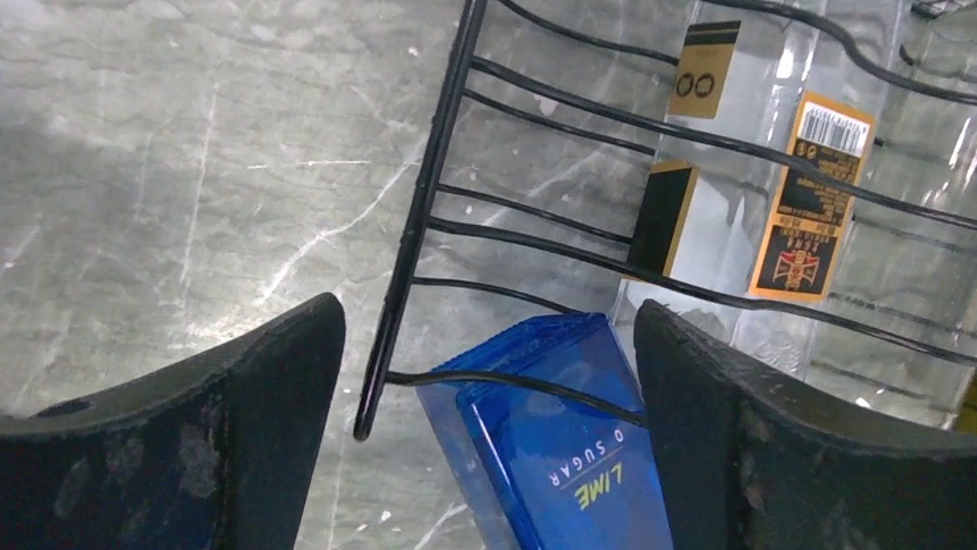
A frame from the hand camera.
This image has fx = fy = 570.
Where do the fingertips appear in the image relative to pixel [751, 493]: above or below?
above
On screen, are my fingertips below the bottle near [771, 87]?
yes
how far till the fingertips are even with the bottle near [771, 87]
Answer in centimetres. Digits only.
8.7
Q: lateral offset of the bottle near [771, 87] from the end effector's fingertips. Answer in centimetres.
9.7 right
